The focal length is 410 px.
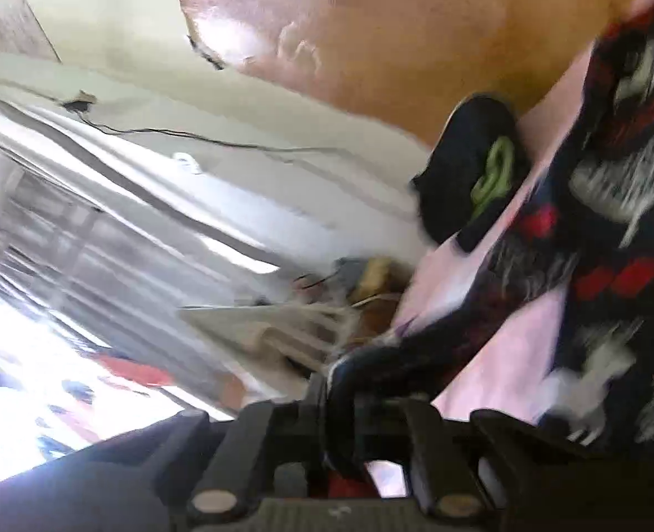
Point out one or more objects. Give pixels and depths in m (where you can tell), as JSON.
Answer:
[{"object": "sheet", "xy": [513, 351]}, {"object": "white rack", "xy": [280, 328], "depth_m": 0.920}]

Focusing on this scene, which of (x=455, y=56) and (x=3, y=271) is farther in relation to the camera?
(x=3, y=271)

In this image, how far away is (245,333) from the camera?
3.006 ft

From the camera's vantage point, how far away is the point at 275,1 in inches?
17.54

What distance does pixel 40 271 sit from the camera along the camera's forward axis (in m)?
1.851

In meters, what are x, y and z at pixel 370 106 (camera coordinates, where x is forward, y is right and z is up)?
(0.549, 0.058, 0.223)

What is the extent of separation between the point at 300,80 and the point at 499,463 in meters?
0.606

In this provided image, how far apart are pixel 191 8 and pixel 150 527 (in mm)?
651

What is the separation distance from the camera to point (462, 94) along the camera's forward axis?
0.464 m

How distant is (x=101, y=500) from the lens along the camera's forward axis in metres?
0.052

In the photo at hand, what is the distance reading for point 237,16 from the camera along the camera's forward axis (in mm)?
498

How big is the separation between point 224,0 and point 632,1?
0.488 meters

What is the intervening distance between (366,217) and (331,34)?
466mm

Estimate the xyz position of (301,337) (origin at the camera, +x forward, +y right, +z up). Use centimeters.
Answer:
(91.0, -5.8, -15.6)

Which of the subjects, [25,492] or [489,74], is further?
[489,74]

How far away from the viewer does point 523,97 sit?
1.396 feet

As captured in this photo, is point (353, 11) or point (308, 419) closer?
point (308, 419)

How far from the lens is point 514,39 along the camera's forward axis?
1.191 ft
